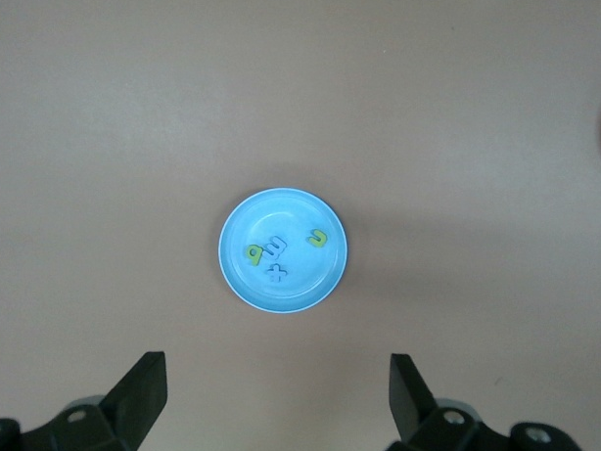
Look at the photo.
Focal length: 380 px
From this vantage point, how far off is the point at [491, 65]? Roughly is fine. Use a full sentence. Seen from the camera, the point at [491, 65] lies at a depth of 60 cm.
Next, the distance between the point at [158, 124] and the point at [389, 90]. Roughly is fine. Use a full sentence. distance from the point at [158, 124] to the point at [389, 90] is roughly 36 cm
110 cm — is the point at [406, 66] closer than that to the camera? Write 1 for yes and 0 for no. 1
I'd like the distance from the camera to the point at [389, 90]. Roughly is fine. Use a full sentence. The distance between the lens and the point at [389, 90] is 59 cm.
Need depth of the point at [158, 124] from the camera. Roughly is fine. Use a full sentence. The point at [158, 124] lies at roughly 58 cm from the camera.
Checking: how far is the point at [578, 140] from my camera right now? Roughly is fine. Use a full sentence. The distance between the lens and the point at [578, 140] is 62 cm.
